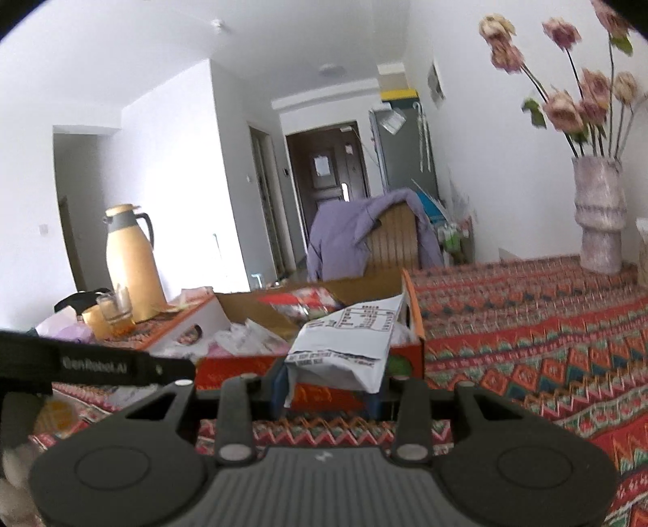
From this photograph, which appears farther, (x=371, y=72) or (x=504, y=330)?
(x=371, y=72)

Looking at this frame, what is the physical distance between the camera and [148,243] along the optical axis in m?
0.707

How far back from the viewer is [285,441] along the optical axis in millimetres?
243

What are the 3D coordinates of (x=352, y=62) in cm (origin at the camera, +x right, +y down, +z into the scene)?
(34.2, -290.9, 297.5)

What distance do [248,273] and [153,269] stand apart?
7.586 feet

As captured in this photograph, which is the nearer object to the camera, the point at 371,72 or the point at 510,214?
the point at 510,214

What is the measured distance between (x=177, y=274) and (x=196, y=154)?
1.307 metres

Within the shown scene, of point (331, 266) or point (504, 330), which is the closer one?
point (504, 330)

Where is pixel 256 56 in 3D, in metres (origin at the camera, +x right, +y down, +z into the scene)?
(-0.748, -2.572, 2.457)

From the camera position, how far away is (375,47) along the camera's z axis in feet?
8.057

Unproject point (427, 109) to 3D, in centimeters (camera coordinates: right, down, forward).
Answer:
(97.1, -174.4, 235.4)

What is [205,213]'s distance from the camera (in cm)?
277.9

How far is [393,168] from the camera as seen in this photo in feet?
9.285

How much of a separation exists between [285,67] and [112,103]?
215.6cm

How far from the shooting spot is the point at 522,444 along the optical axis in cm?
5.0

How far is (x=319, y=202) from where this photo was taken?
473.7 cm

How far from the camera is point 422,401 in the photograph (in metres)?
0.078

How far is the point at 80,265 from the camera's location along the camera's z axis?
3318 millimetres

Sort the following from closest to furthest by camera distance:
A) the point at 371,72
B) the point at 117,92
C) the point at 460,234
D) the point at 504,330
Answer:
the point at 504,330 → the point at 460,234 → the point at 117,92 → the point at 371,72

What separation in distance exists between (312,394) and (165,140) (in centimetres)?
334.1

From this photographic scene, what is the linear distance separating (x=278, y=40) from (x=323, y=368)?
336.0cm

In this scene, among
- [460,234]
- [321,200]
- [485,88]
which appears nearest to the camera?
[485,88]

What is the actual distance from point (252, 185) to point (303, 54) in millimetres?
1706
